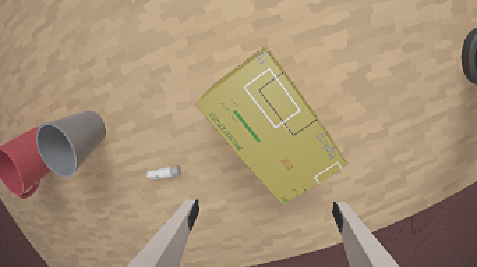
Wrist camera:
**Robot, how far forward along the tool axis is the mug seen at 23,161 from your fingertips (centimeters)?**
10.4 centimeters.

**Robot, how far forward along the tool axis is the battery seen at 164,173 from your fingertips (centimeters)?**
17.4 centimeters.

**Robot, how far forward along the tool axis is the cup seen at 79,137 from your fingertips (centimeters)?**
11.6 centimeters.

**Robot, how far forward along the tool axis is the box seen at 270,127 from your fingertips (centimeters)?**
9.5 centimeters.

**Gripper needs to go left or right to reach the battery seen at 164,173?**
Left.

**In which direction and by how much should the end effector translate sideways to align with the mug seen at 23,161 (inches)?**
Left by 14.0 inches.

